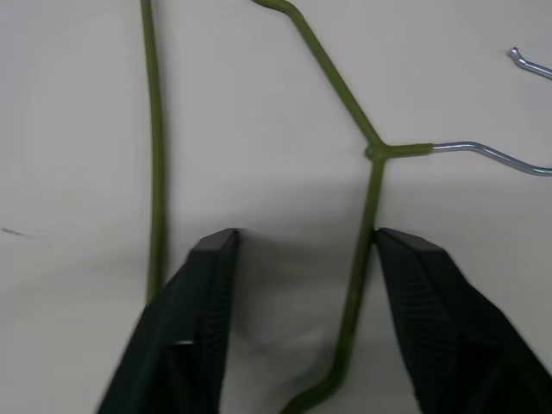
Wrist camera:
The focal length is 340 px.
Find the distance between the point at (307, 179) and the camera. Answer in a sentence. It's 0.109 meters away.
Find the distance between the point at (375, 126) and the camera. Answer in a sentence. It's 0.112 meters away.
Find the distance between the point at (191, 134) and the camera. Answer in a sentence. It's 0.110 meters away.
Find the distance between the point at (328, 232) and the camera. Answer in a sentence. It's 0.106 meters away.
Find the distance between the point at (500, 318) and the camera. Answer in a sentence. It's 0.064 meters away.
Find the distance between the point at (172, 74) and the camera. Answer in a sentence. It's 0.114 meters away.
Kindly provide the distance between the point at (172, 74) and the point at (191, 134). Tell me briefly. Estimated: 0.023 meters.
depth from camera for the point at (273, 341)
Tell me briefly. Looks like 0.098 meters.
